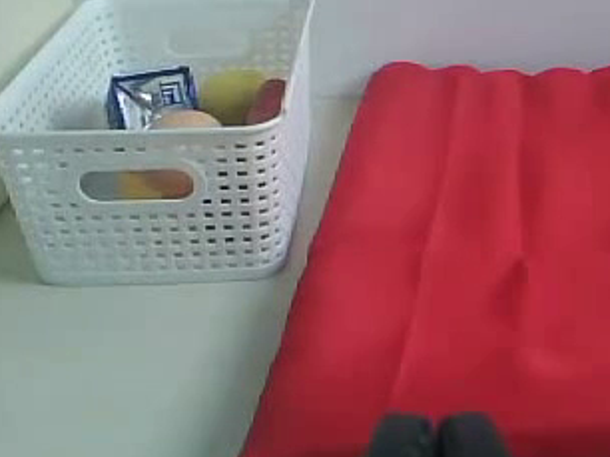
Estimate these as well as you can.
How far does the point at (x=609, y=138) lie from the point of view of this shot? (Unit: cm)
roughly 59.4 cm

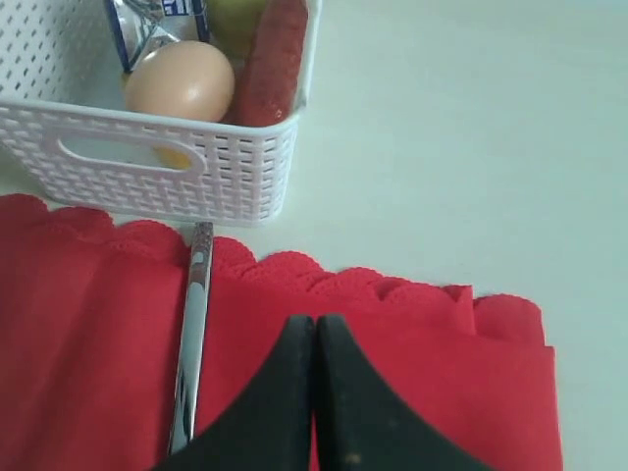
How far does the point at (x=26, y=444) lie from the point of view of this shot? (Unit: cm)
roughly 19.2 cm

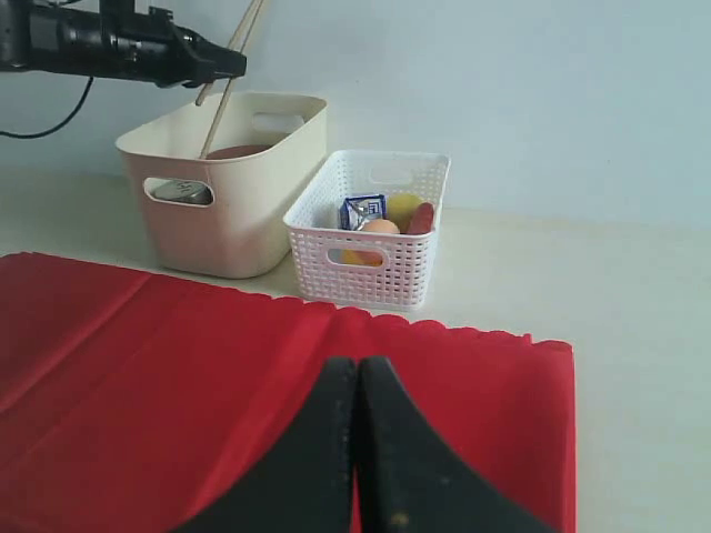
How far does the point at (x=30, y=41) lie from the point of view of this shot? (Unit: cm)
roughly 43.0 cm

